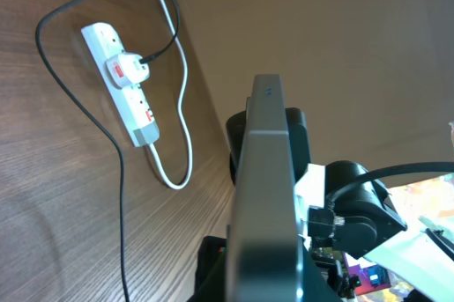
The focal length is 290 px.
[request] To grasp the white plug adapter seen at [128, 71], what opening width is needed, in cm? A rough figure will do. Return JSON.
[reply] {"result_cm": 5}
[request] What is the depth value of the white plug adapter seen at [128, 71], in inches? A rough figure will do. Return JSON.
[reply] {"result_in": 17}
